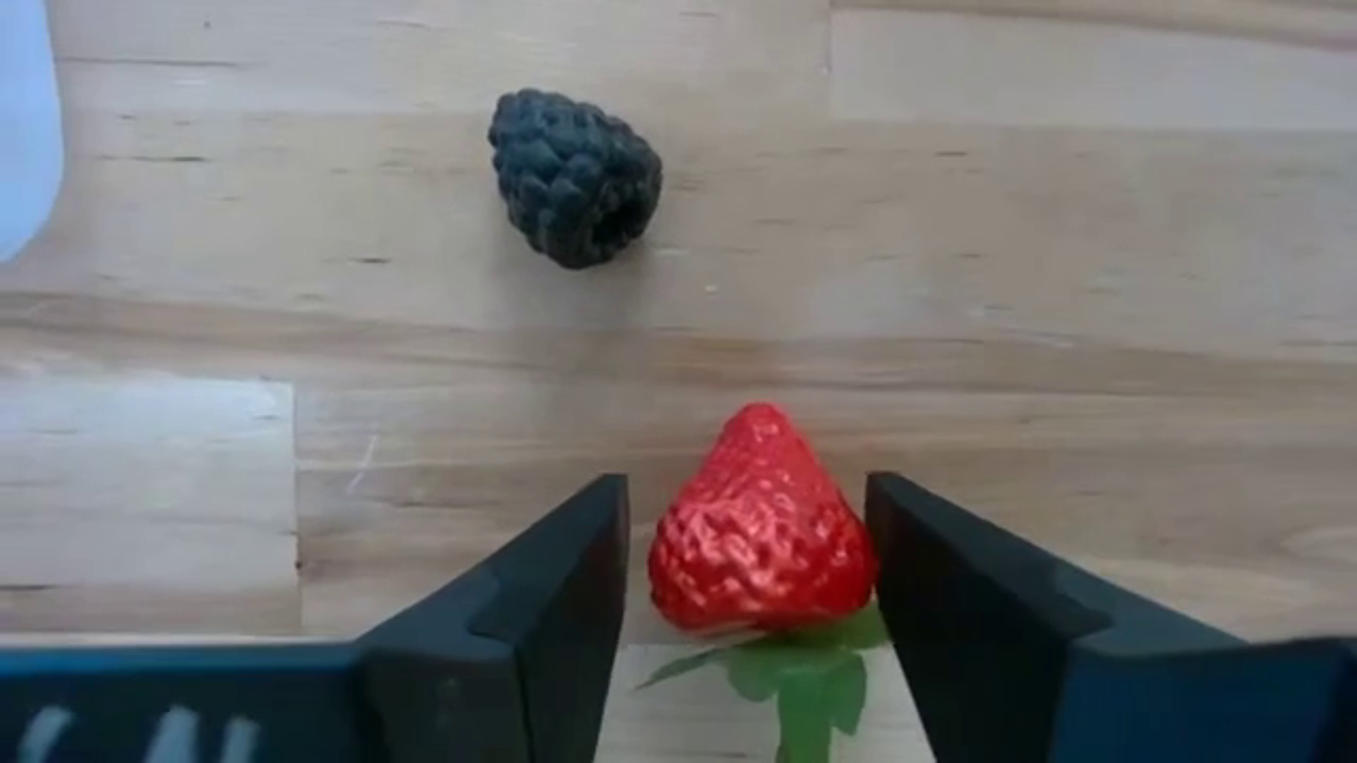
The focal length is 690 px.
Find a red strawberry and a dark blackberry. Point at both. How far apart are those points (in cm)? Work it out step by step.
Red strawberry: pixel (758, 526), depth ≈ 9.4 cm
Dark blackberry: pixel (573, 174), depth ≈ 9.2 cm
Gap in the image plane ≈ 5.4 cm
Depth gap = 9.4 - 9.2 = 0.2 cm
Total distance = √(gap in the image plane² + depth gap²) = √(5.4² + 0.2²) = 5.4 cm
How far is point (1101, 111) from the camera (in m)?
0.116
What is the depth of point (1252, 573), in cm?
12.3
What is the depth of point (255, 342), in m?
0.118
